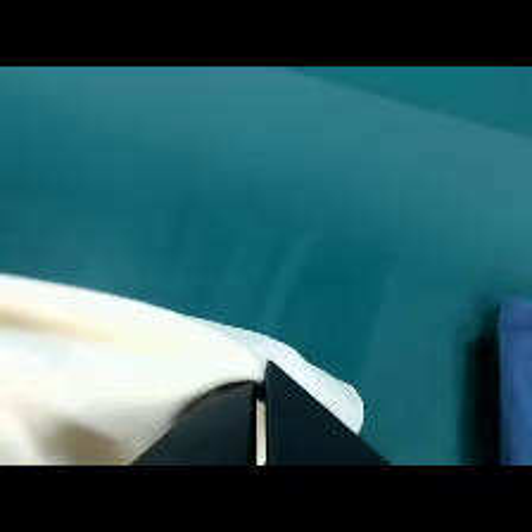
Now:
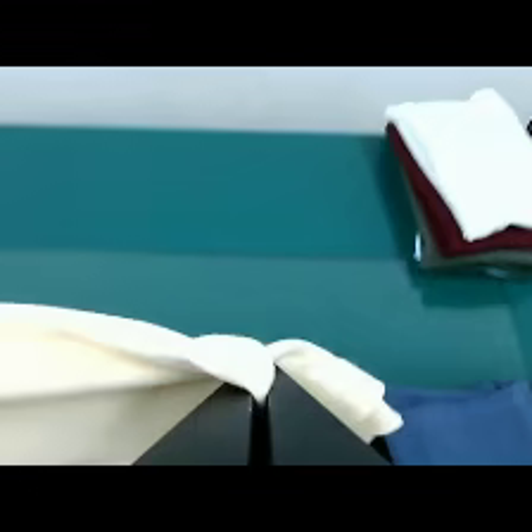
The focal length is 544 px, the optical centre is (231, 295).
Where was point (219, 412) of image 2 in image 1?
on the gripper
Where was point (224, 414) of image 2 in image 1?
on the gripper
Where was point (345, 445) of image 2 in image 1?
on the gripper
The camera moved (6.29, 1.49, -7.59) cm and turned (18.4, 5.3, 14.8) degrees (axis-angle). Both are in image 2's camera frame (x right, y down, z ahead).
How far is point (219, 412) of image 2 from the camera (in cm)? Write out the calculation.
Match in image 1: it moves with the camera, so can't triangulate
Depth ≈ 12.7 cm
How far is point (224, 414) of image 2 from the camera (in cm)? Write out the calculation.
Match in image 1: it moves with the camera, so can't triangulate
Depth ≈ 12.6 cm
